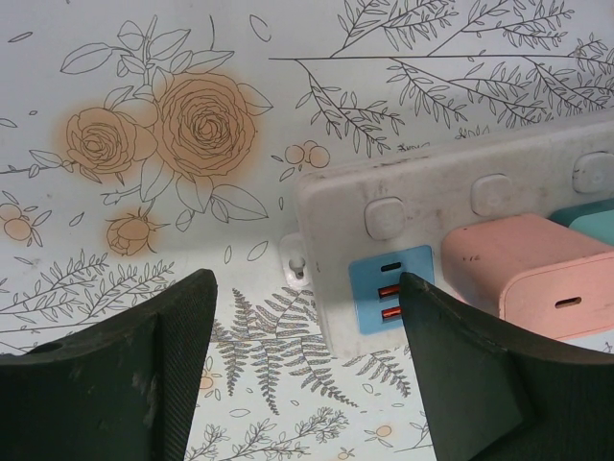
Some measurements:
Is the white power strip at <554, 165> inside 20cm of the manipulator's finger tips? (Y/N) Y
